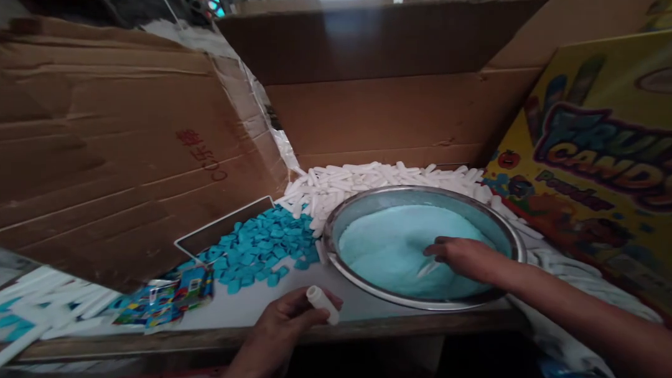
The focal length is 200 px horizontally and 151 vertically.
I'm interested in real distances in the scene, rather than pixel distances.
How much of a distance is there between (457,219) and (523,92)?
452 mm

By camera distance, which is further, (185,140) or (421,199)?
(421,199)

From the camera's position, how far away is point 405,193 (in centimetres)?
51.9

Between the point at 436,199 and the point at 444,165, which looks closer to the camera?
the point at 436,199

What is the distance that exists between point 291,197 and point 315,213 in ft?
0.373

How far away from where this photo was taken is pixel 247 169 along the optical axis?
0.497 metres

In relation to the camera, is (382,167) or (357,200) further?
(382,167)

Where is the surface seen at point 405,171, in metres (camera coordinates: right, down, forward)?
(0.230, -0.075, 0.631)

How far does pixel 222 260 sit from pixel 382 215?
40.6 centimetres

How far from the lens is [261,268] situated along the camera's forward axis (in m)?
0.441

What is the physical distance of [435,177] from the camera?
596mm

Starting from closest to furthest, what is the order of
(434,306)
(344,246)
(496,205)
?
(434,306)
(344,246)
(496,205)

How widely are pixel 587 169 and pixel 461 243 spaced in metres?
0.336

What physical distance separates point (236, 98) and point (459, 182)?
2.224 feet

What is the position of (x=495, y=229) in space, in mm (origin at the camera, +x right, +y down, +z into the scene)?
(330, 109, 371)

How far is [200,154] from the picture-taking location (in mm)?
407

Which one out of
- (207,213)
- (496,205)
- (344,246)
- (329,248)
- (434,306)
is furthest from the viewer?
(496,205)

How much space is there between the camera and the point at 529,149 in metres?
0.444

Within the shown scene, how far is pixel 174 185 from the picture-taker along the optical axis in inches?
15.44

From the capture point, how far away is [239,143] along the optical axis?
466 millimetres

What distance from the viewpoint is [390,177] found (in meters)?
0.590

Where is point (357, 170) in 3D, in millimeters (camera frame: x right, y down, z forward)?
(71, -82, 637)

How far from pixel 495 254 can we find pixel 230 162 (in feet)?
1.734
